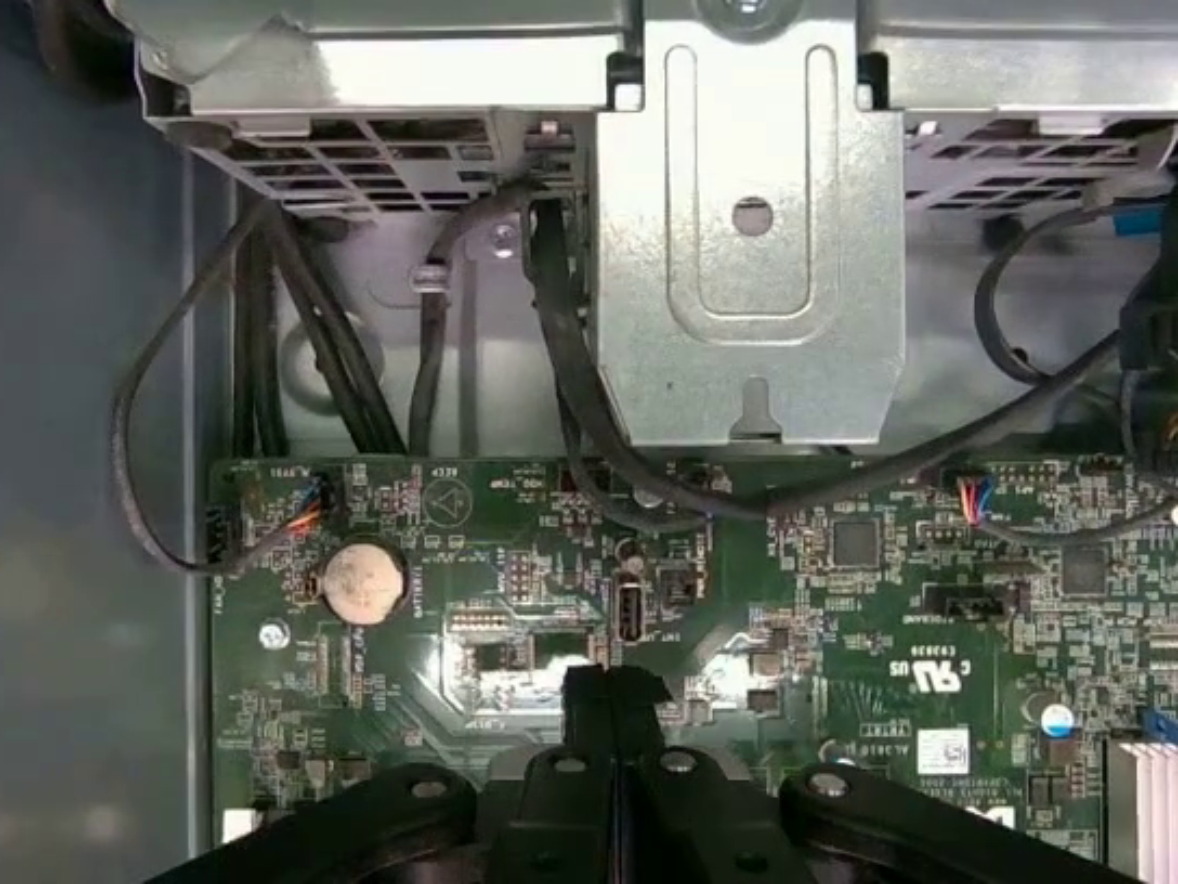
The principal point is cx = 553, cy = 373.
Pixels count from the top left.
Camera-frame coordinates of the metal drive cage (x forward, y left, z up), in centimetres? [13.4, -3.0, 3.2]
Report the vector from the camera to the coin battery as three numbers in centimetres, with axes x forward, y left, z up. [20.9, 4.7, -5.1]
